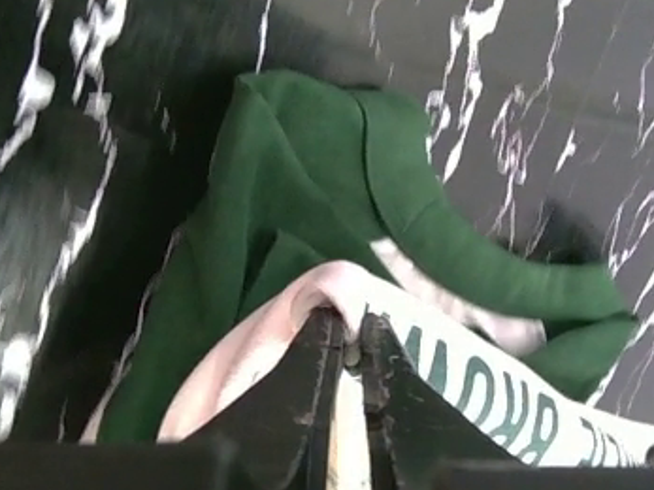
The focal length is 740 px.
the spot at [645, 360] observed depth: 424 mm
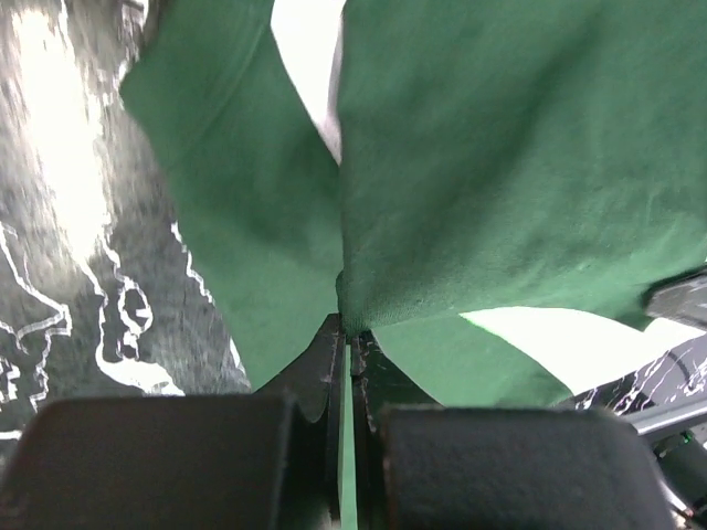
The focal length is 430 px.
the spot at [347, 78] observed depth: 149 mm
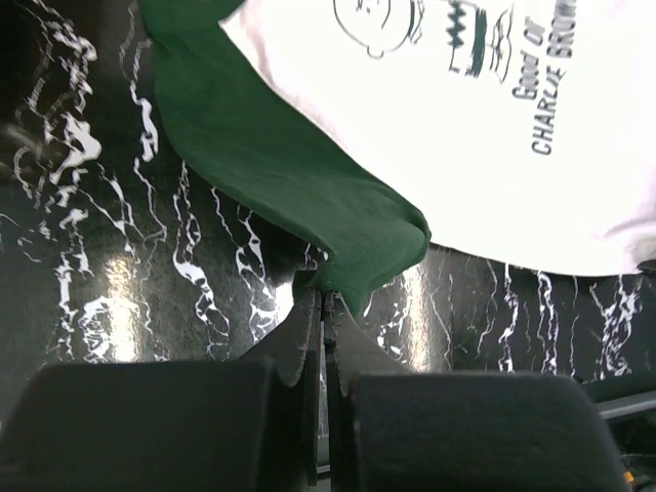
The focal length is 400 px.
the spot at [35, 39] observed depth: 321 mm
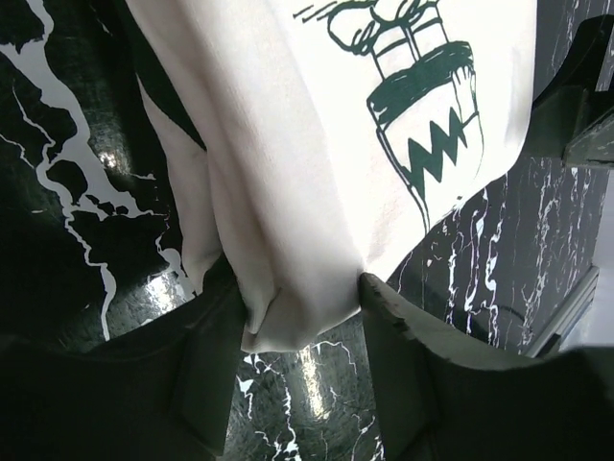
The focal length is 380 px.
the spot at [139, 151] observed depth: 138 mm
